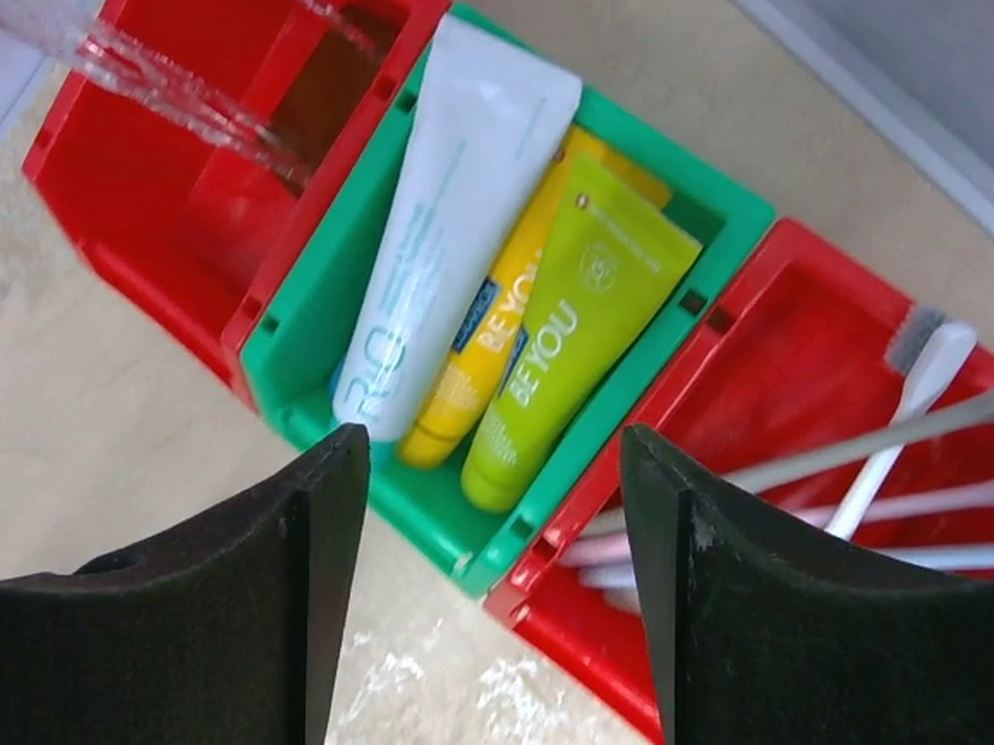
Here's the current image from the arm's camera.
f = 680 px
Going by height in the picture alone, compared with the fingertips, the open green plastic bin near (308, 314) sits higher.
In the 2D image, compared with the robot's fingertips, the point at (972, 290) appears higher.
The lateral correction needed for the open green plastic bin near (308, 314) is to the left.
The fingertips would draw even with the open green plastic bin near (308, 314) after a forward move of 8.1 cm.
